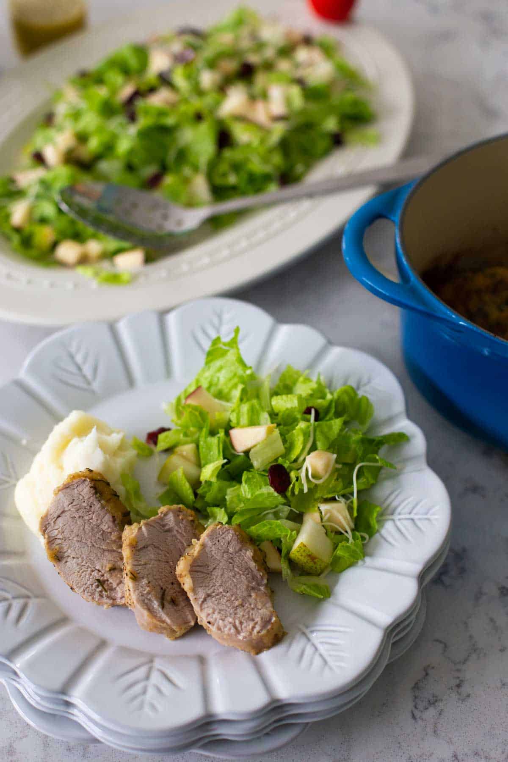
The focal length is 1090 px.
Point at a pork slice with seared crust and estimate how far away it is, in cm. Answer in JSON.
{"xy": [87, 537], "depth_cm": 54.8}
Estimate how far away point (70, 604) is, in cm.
54.3
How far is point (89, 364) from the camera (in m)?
0.64
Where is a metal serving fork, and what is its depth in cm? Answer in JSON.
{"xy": [174, 217], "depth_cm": 77.0}
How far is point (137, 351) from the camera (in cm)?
64.3
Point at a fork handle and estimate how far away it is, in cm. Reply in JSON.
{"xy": [331, 184], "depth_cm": 76.2}
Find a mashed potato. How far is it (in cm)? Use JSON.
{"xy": [71, 459], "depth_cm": 57.0}
